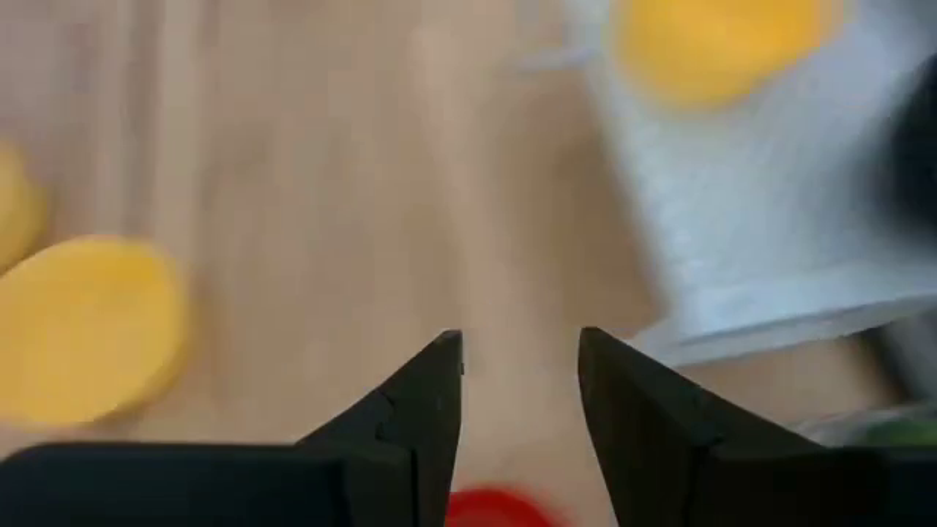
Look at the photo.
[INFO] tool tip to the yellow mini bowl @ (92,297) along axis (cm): 20.4
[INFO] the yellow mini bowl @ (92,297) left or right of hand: left
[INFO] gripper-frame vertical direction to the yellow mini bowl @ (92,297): down
